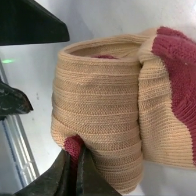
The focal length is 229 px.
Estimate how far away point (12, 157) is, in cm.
42.9
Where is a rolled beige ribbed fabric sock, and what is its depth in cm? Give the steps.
Location: (127, 120)
Opposite edges: (52, 106), (138, 113)
Apparent size = √((138 − 52)² + (113 − 106)²) = 86 px
True size ≈ 5.2 cm
Distance from the camera = focal length × true size / apparent size = 229 × 5.2 / 86 = 13.8 cm
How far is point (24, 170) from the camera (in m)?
0.385
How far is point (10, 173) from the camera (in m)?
0.472
